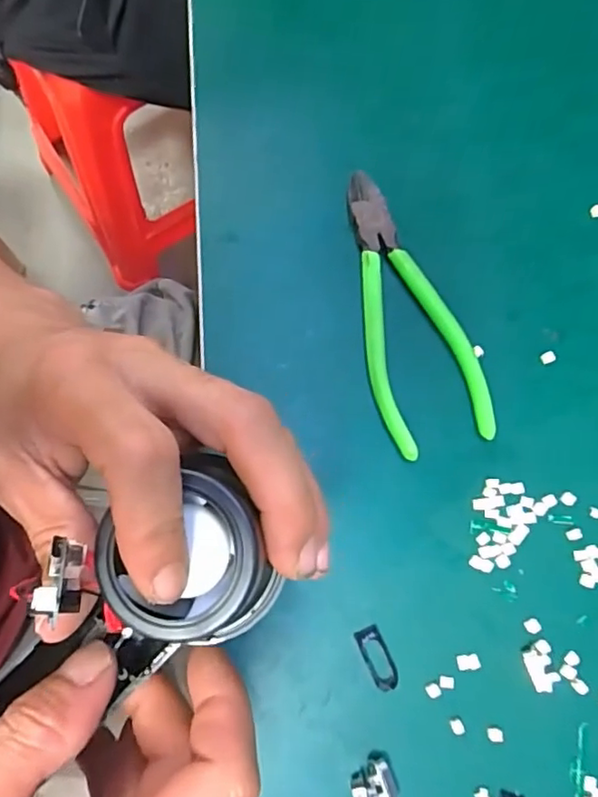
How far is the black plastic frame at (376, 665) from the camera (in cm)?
27.2
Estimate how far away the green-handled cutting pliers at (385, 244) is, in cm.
30.6
